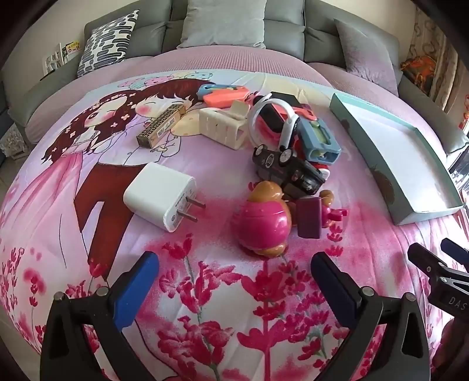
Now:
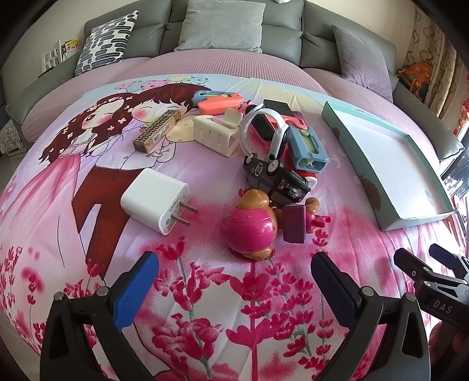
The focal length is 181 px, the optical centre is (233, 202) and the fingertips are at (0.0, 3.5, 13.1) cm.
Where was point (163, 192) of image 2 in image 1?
[168, 187]
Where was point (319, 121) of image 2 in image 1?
[328, 113]
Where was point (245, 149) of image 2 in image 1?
[254, 141]
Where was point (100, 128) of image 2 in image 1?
[103, 125]
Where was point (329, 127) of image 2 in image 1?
[338, 119]
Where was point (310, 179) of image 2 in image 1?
[323, 171]
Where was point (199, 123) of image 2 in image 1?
[204, 116]
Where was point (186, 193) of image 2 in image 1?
[193, 187]
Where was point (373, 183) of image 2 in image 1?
[385, 175]
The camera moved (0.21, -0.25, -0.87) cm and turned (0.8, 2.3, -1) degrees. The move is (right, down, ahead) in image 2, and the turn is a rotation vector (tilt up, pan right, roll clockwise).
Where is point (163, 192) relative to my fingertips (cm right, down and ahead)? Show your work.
In image 1: (168, 187)
Lens distortion: small
Corrected for the turn = (168, 187) rotated by (-0.8, -2.3, 1) degrees = (160, 188)
Parallax in y = 188 - 192 = -4 px, too small to triangulate
Depth by eye ≈ 12.5 cm
Right of the camera ≈ -5.1 cm
Down from the camera ≈ -0.7 cm
From the fingertips = (right, down, depth) - fingertips = (-5.1, -0.7, 12.5) - (0.0, 3.5, 13.1) = (-5.1, -4.2, -0.6) cm
If I closed now, would that point be between the fingertips? no
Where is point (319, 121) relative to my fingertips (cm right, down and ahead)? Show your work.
In image 1: (328, 113)
Lens distortion: too large to triangulate
Depth by eye ≈ 25.8 cm
Right of the camera ≈ 14.6 cm
Down from the camera ≈ -13.7 cm
From the fingertips = (right, down, depth) - fingertips = (14.6, -13.7, 25.8) - (0.0, 3.5, 13.1) = (14.6, -17.2, 12.7) cm
If I closed now, would that point be between the fingertips? no
